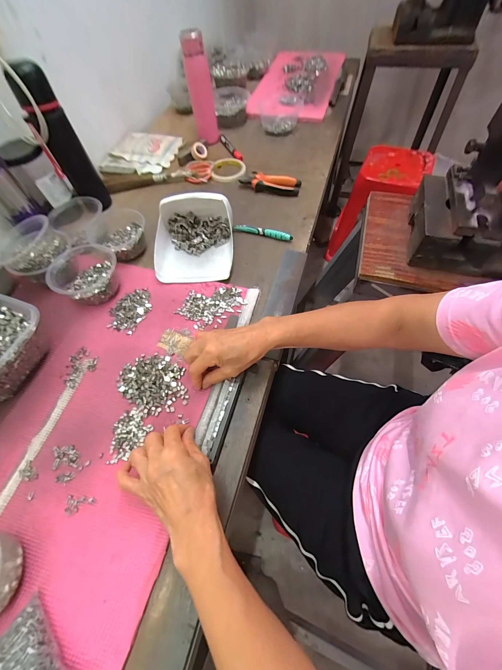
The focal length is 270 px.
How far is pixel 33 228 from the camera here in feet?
1.682

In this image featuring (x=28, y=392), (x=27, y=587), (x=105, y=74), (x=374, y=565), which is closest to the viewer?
(x=27, y=587)

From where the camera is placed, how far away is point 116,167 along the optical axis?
2.371 feet

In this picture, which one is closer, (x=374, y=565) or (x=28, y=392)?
(x=374, y=565)

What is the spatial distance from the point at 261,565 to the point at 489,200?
1094mm

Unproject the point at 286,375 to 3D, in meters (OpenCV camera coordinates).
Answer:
(0.077, 0.086, 0.571)

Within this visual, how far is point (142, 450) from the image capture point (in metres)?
0.325

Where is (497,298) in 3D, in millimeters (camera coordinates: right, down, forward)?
(249, -37, 270)

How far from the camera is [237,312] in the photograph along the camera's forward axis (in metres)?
0.475

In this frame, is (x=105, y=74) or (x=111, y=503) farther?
(x=105, y=74)

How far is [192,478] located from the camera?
0.287 m

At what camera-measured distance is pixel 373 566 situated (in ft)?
1.204

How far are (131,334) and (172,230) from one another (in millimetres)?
249

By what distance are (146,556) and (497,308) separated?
0.467 m

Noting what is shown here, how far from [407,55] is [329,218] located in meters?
0.704

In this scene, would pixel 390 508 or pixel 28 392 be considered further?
pixel 28 392

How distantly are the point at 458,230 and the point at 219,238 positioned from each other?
45.2 centimetres

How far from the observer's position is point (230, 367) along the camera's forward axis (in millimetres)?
367

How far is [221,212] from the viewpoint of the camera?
564mm

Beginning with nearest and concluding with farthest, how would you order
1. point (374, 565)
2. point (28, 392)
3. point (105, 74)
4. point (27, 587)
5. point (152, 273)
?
point (27, 587)
point (374, 565)
point (28, 392)
point (152, 273)
point (105, 74)

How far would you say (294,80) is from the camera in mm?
975

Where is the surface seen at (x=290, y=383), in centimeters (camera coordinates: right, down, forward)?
(8.5, 10.4, 56.7)

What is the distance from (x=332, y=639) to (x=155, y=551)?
2.215ft
